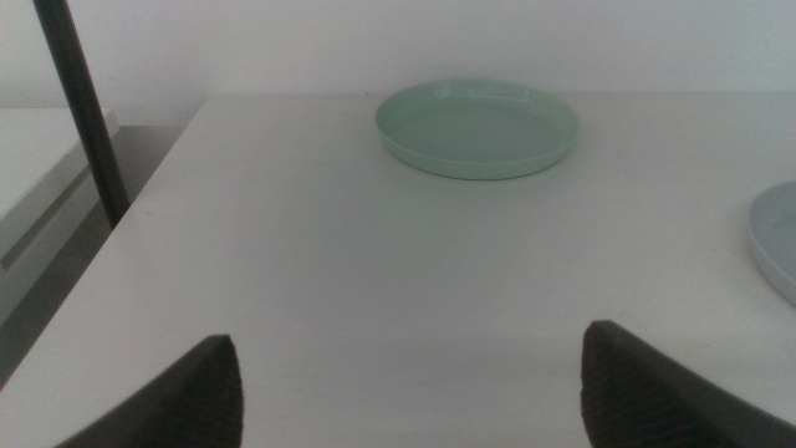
Camera view: the dark pole left or right of the gripper?
1) right
2) left
2

The green bowl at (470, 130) is on the left or the right of the end effector?
1) right
2) left
1

What's the approach-axis offset to the dark pole from the fingertips?
1) 15.0 cm
2) 65.5 cm
3) 31.4 cm
3

Is the green bowl beyond where the jaws end up after a 92 cm advance along their pointing direction?
1) Yes
2) No
2

